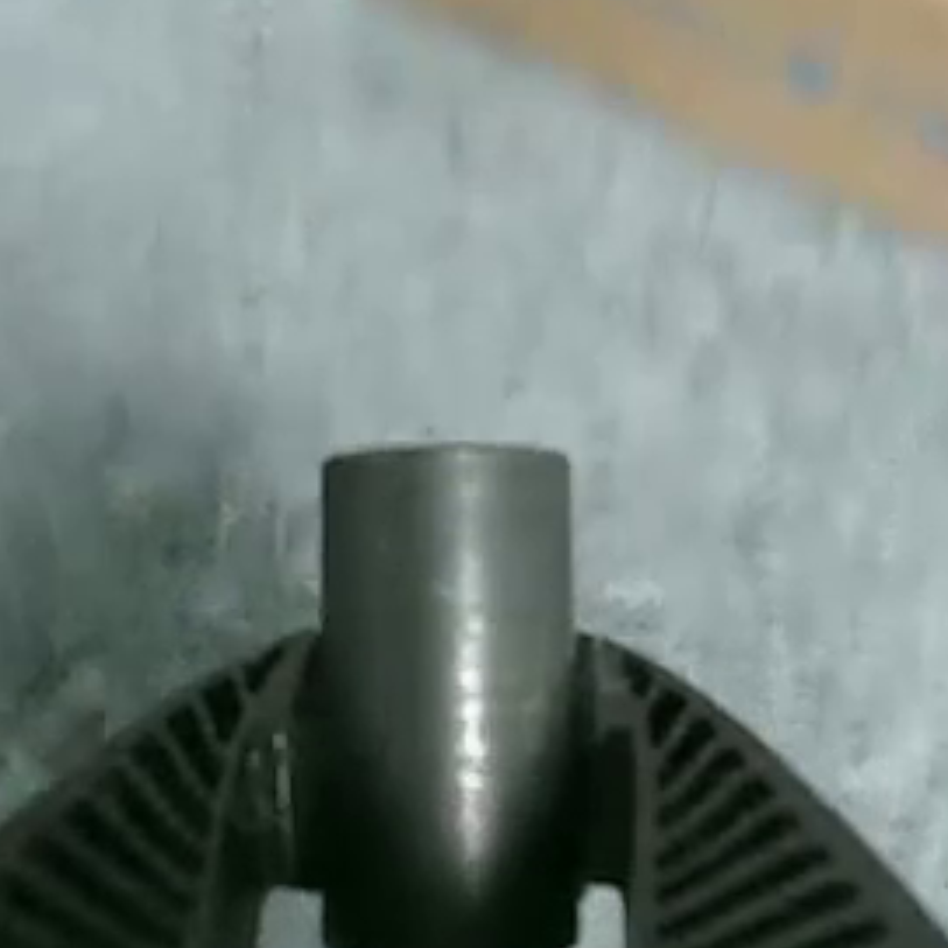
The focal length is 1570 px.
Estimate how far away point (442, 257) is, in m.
0.250
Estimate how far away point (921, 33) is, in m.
0.220
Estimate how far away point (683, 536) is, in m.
0.225
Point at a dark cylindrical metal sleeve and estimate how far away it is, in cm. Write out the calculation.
Position in the image: (446, 596)
Edges: (316, 708), (578, 708)
Apparent size = 578 - 316 = 262 px
Physical size ~ 1.9 cm
Depth = focal length * physical size / apparent size = 1570 * 1.9 / 262 = 11.4 cm
